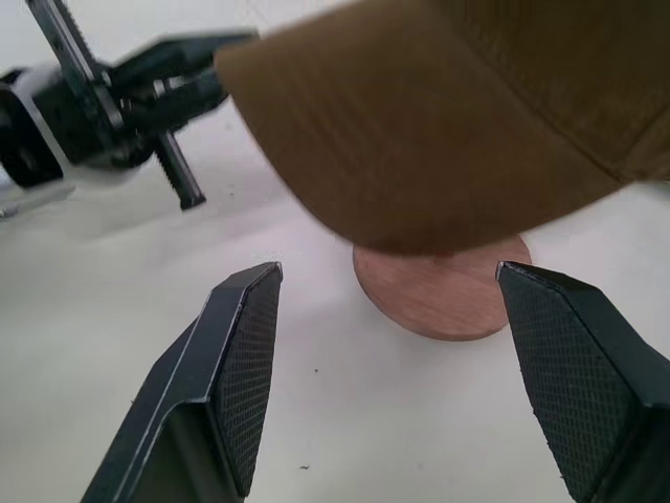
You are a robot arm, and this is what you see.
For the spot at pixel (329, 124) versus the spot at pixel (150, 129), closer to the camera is the spot at pixel (329, 124).
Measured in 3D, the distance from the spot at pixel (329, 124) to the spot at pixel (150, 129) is 11.6 cm.
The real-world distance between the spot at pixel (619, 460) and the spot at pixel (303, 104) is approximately 14.2 cm.
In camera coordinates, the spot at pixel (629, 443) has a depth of 5.9 cm.
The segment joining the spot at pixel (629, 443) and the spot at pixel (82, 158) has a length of 25.8 cm.
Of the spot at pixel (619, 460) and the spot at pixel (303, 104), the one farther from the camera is the spot at pixel (303, 104).
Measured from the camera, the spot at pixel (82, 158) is 22.6 cm away.
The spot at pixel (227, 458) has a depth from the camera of 6.4 cm.
